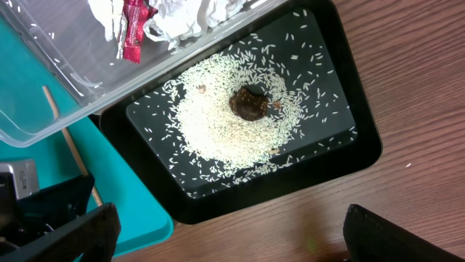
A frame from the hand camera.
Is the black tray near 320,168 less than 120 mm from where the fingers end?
No
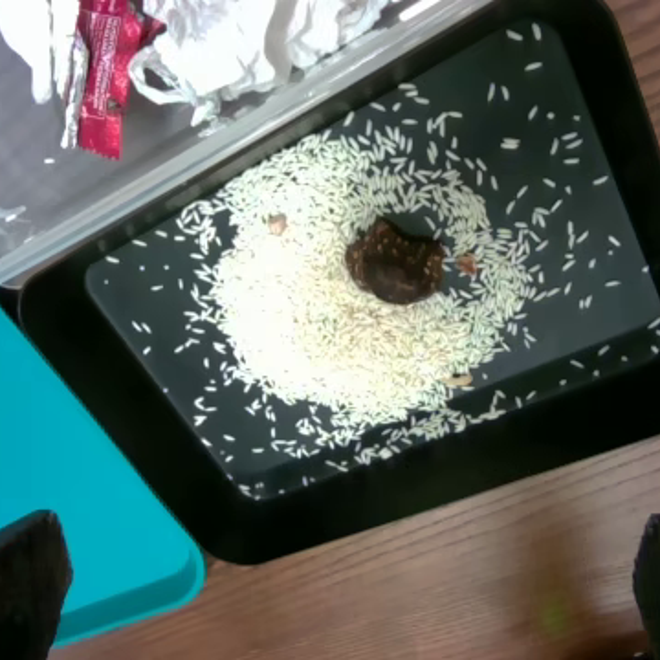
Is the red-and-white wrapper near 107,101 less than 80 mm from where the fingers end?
No
